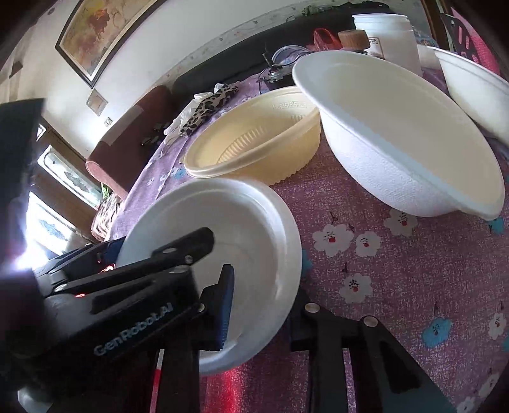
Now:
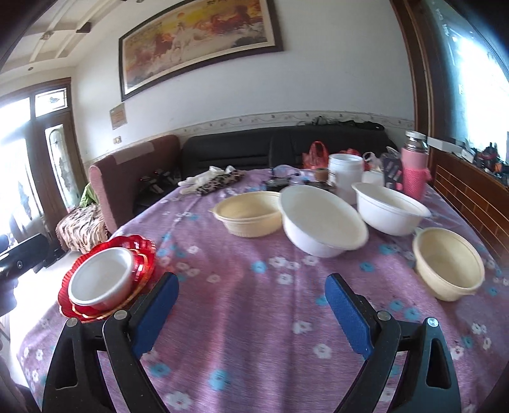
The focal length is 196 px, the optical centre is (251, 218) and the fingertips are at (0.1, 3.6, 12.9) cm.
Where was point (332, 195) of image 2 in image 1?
[397, 67]
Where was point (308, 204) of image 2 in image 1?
[362, 87]
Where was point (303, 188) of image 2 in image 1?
[338, 56]
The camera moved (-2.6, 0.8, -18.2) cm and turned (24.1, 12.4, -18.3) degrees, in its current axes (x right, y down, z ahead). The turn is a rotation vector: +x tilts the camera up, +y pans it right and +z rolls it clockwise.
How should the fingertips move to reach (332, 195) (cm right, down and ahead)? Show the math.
In image 1: (397, 67)
Lens distortion: too large to triangulate
Depth ≈ 33.1 cm
Right of the camera ≈ 14.7 cm
Down from the camera ≈ -4.2 cm
From the fingertips = (right, down, depth) − fingertips = (14.7, -4.2, 33.1) − (0.1, 3.6, 12.9) = (14.6, -7.8, 20.2) cm
Between the fingers? no
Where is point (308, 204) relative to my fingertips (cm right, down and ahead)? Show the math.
In image 1: (362, 87)
Lens distortion: too large to triangulate
Depth ≈ 31.7 cm
Right of the camera ≈ 9.6 cm
Down from the camera ≈ -2.5 cm
From the fingertips = (right, down, depth) − fingertips = (9.6, -2.5, 31.7) − (0.1, 3.6, 12.9) = (9.5, -6.1, 18.8) cm
Between the fingers? no
